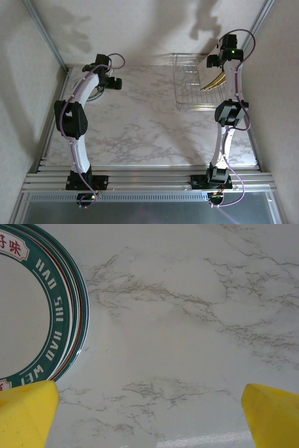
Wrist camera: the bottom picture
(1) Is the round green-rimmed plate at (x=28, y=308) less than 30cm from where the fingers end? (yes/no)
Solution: yes
